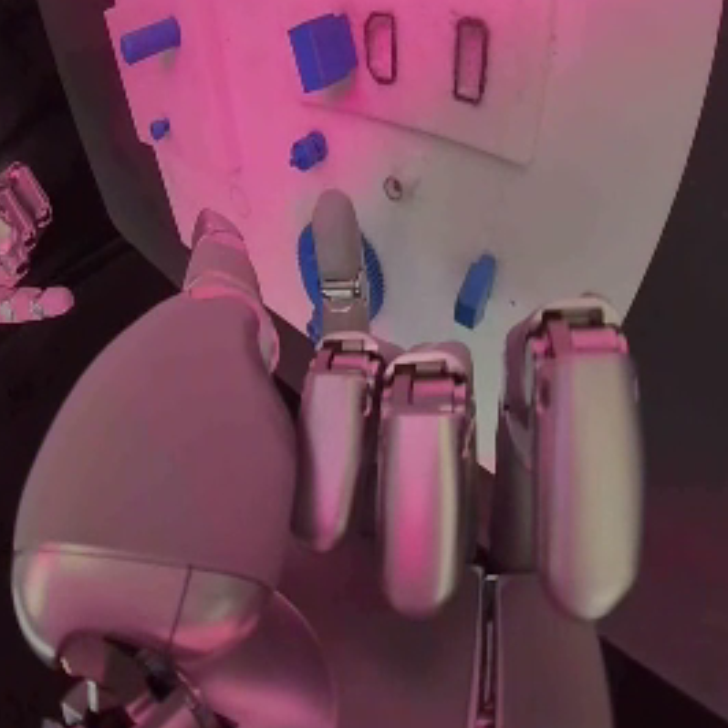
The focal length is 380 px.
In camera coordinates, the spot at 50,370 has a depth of 57.6 centimetres.
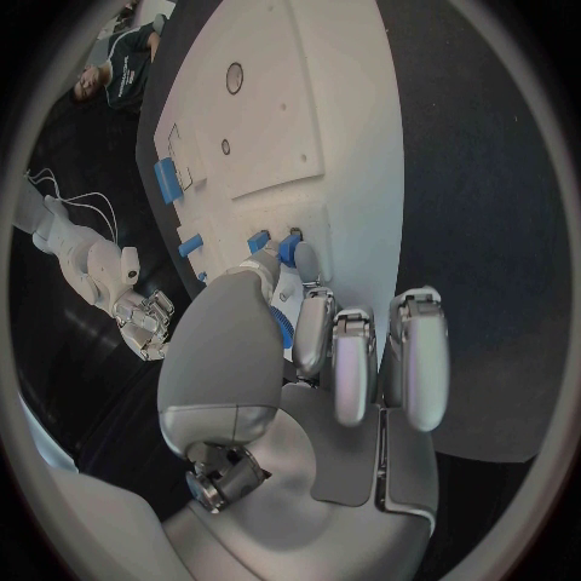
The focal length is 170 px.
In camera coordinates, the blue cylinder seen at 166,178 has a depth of 18.8 centimetres.
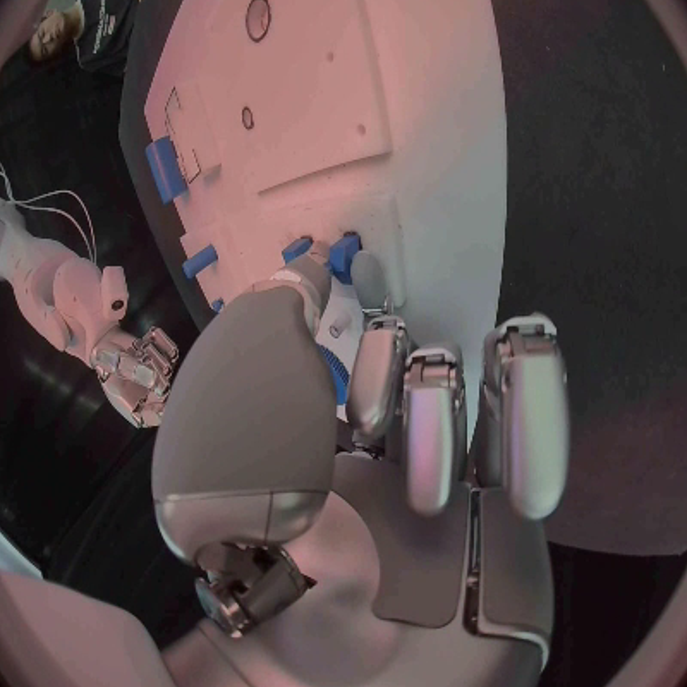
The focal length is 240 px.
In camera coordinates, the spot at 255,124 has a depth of 11.7 centimetres.
